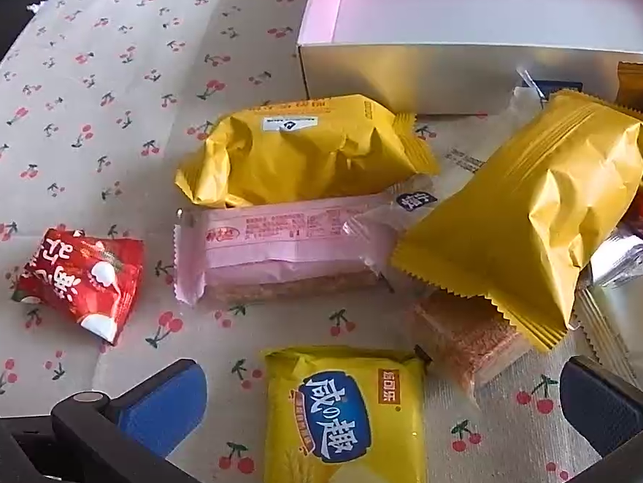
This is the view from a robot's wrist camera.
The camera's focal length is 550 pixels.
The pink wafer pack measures 3.9 centimetres across.
